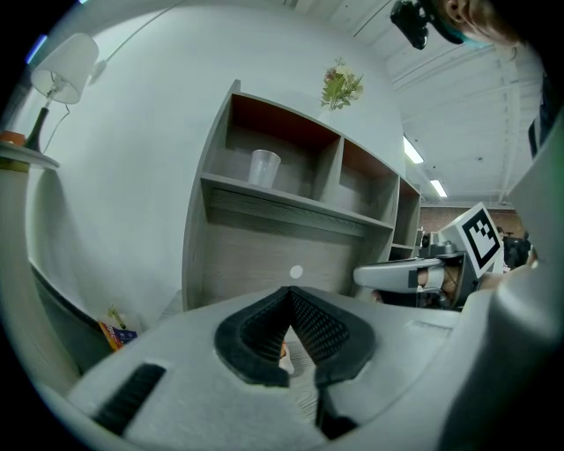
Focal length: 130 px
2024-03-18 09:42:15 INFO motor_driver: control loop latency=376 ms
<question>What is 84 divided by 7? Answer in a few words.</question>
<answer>12</answer>
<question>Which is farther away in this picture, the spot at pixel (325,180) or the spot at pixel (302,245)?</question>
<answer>spot at pixel (302,245)</answer>
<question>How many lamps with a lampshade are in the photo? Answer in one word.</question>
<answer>One</answer>
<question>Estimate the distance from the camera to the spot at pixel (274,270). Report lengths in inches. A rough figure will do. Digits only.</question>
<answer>17</answer>
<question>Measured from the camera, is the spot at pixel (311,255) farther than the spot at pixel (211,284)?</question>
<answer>yes</answer>
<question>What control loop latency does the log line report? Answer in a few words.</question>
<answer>376 ms</answer>
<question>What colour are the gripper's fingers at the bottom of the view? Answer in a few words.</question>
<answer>Black</answer>
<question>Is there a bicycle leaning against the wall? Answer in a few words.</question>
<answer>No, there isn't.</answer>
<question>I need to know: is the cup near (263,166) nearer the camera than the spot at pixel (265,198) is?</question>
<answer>yes</answer>
